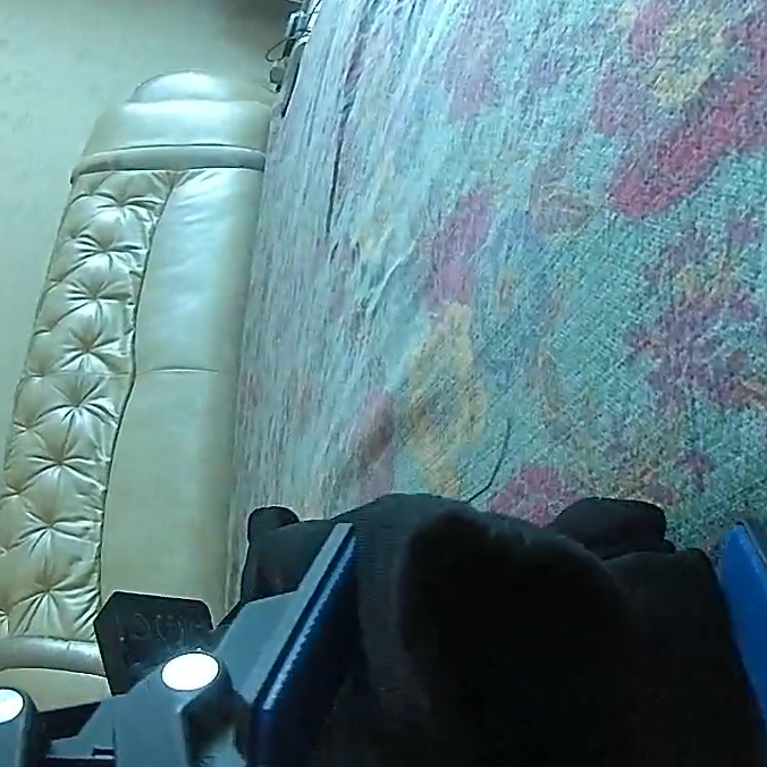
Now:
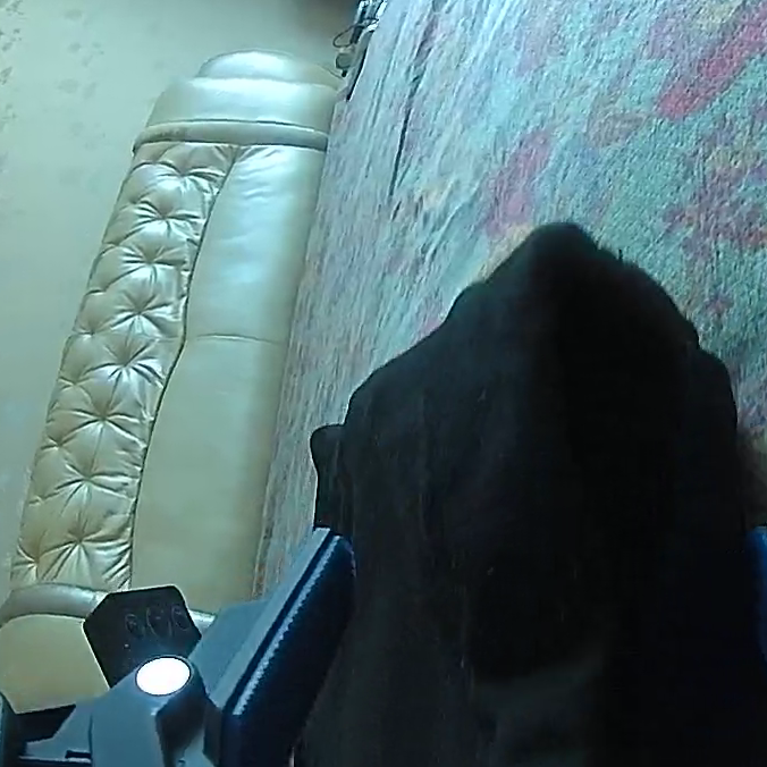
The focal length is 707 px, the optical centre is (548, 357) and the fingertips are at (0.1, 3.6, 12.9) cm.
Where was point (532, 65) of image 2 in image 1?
[464, 112]
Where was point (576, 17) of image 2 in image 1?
[511, 63]
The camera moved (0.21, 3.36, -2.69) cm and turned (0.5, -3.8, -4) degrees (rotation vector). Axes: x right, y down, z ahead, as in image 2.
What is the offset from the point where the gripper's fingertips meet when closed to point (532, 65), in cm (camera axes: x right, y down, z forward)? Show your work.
Same point in image 1: (464, 112)
Lens distortion: too large to triangulate
Depth by eye ≈ 31.0 cm
Right of the camera ≈ -0.7 cm
Down from the camera ≈ -13.6 cm
From the fingertips = (right, down, depth) − fingertips = (-0.7, -13.6, 31.0) − (0.1, 3.6, 12.9) = (-0.8, -17.2, 18.1) cm
Between the fingers? no
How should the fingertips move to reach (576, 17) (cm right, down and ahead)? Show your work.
Same point in image 1: (511, 63)
Lens distortion: too large to triangulate
Depth by eye ≈ 26.9 cm
Right of the camera ≈ 1.2 cm
Down from the camera ≈ -14.1 cm
From the fingertips = (right, down, depth) − fingertips = (1.2, -14.1, 26.9) − (0.1, 3.6, 12.9) = (1.1, -17.7, 14.0) cm
Between the fingers? no
